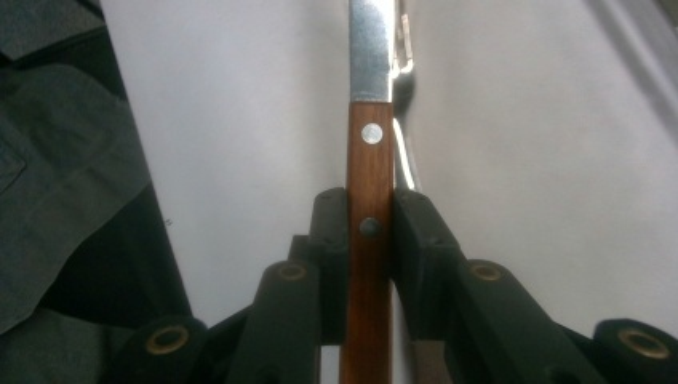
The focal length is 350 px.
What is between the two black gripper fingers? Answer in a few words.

A brown wooden handle

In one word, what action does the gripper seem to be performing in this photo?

Grasping

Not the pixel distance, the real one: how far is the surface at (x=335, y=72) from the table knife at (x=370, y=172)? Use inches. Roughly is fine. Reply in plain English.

Around 4 inches.

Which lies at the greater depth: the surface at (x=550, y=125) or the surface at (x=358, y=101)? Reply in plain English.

The surface at (x=550, y=125), it's more distant.

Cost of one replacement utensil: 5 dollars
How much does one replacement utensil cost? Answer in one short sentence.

One replacement utensil costs 5 dollars.

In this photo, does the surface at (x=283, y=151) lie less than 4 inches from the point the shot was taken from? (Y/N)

N

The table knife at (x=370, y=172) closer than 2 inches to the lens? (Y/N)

N

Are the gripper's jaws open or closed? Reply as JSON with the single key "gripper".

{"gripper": "closed"}

